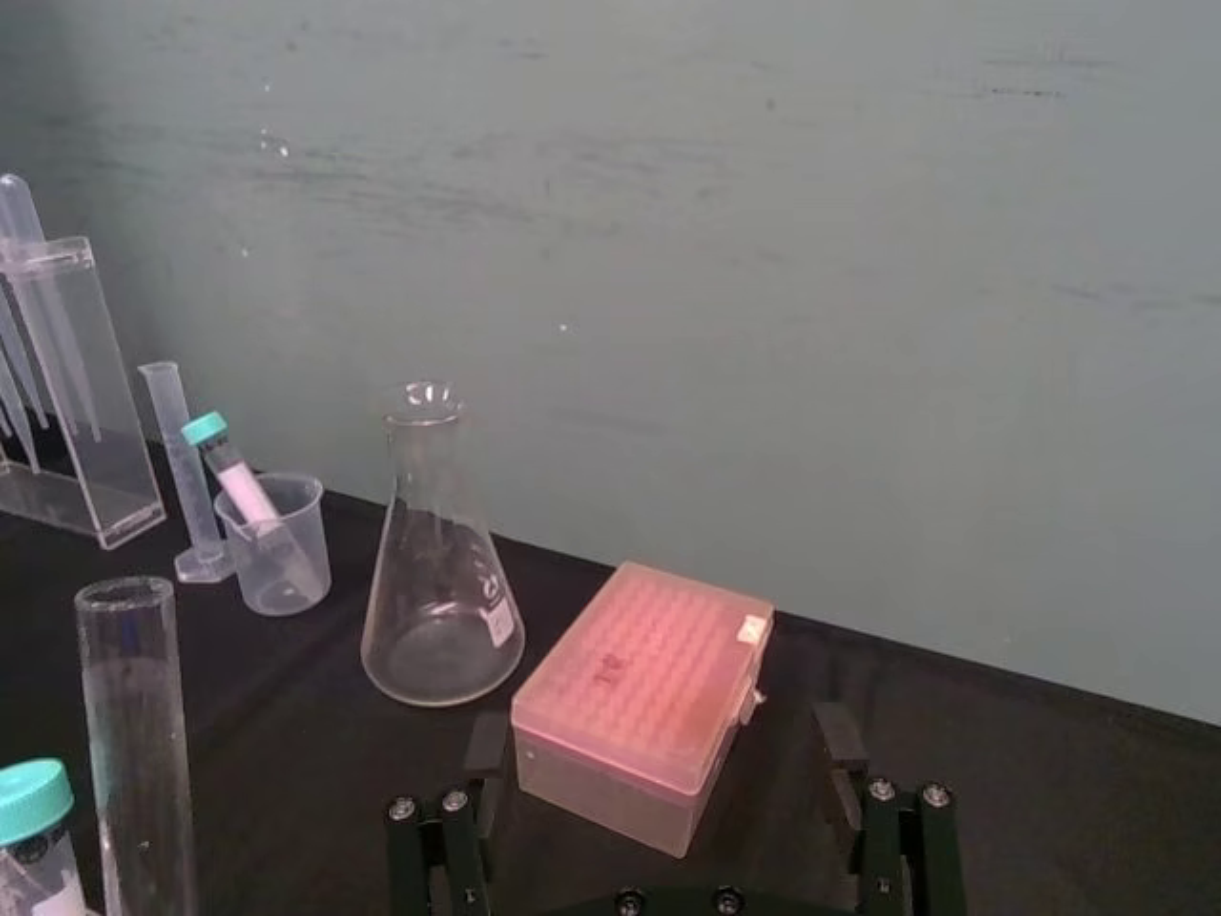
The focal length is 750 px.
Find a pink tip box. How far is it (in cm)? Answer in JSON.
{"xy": [638, 699], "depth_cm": 31.8}
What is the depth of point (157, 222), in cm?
87.7
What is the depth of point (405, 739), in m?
0.361
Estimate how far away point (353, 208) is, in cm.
75.9
